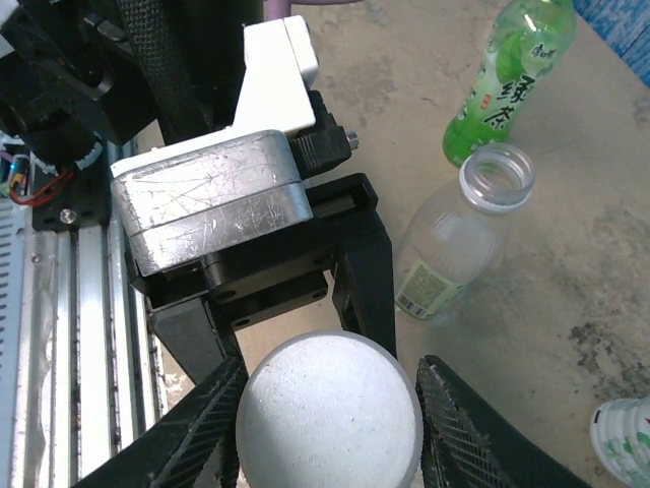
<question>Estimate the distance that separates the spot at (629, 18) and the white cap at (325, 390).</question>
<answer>78.5 cm</answer>
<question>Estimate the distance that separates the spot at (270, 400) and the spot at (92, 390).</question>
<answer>32.3 cm</answer>
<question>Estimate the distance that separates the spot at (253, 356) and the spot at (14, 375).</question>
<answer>19.9 cm</answer>
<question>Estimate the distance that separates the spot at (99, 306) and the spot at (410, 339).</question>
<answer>29.1 cm</answer>
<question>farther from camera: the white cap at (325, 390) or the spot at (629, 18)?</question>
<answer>the spot at (629, 18)</answer>
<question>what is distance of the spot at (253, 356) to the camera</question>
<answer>35.4 cm</answer>
